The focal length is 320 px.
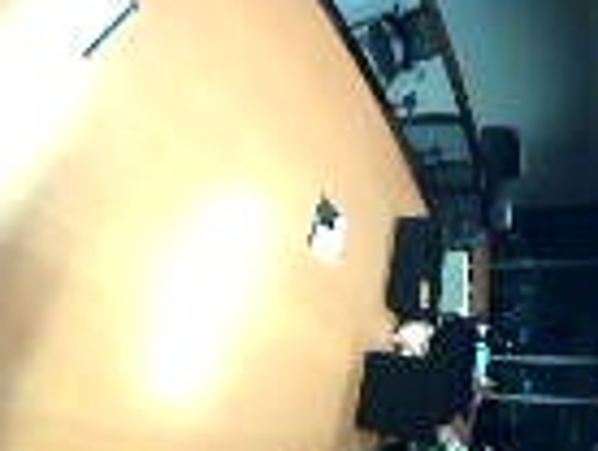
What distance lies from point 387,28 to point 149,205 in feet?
9.187

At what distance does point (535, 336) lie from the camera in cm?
345.5

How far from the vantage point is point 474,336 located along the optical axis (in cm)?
143.5

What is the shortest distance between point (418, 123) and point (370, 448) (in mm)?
1594

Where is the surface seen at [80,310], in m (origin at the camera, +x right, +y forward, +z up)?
(-0.311, 0.396, -0.121)

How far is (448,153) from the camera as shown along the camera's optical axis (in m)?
3.647

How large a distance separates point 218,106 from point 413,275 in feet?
3.209

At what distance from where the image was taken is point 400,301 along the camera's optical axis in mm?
1233

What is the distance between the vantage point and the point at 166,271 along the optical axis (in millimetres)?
523

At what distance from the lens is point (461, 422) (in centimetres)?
137.7

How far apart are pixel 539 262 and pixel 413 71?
2993 mm

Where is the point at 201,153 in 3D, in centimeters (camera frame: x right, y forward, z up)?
(-18.5, 59.5, 13.7)

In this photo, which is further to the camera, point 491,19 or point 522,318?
point 522,318

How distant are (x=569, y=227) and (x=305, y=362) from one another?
4.603 metres

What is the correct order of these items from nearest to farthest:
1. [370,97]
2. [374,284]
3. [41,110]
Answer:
[41,110] < [374,284] < [370,97]

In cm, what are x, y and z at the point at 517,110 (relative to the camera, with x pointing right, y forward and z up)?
(229.3, 290.1, 119.0)

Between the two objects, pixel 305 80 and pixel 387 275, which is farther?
pixel 387 275

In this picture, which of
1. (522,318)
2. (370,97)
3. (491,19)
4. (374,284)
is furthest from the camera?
(522,318)

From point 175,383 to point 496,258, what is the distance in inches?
183.77

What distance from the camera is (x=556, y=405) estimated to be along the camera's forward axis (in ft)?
9.830

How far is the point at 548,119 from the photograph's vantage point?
2.825m

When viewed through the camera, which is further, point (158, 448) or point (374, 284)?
point (374, 284)

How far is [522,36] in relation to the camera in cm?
222.8
